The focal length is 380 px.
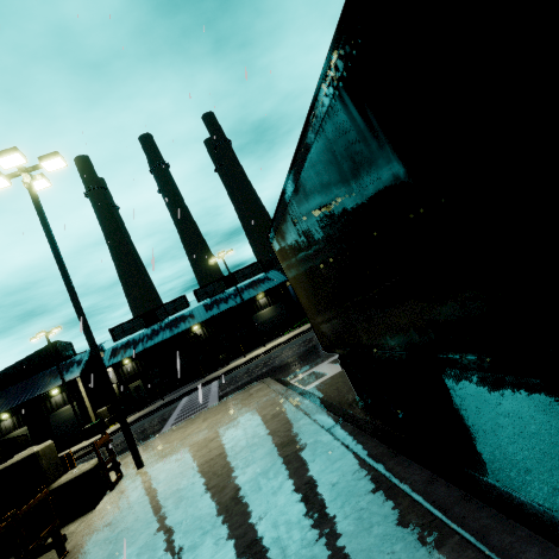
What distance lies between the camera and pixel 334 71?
3022 mm

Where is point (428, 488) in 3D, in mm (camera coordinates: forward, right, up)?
(3713, 1372, -1891)

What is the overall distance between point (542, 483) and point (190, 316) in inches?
1833

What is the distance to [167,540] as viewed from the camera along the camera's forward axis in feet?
18.4

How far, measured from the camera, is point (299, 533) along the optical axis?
414 cm

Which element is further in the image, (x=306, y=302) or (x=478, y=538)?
(x=306, y=302)

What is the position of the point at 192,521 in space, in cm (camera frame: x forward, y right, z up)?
(581, -125, -341)

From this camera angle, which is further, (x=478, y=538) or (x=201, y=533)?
(x=201, y=533)

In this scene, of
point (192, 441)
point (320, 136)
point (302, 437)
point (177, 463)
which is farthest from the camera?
point (192, 441)

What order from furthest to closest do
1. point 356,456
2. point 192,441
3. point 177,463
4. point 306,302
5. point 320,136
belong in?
point 192,441, point 177,463, point 306,302, point 356,456, point 320,136

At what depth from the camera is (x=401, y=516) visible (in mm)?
3574

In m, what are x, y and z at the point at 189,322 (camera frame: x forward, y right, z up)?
(46.14, -10.72, -4.94)

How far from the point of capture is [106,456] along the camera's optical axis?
64.7ft

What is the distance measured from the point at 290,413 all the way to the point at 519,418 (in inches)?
200

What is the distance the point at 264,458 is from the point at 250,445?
125cm

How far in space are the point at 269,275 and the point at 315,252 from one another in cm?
4630

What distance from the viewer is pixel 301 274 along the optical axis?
7.27m

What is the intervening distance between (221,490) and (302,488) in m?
1.94

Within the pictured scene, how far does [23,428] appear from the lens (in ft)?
134

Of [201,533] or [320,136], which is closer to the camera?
[320,136]

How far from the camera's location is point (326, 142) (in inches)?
149

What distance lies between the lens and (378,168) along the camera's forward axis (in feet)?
10.3

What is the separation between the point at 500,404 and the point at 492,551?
282 centimetres
